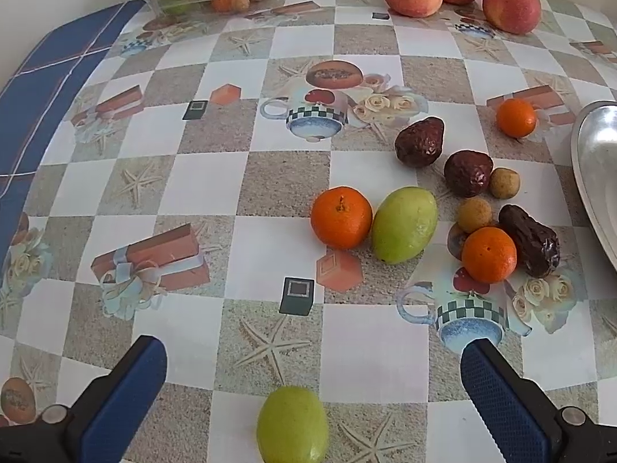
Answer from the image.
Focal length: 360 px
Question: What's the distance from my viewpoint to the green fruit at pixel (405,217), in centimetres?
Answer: 20.2 centimetres

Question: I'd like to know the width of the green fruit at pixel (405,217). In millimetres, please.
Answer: 37 millimetres

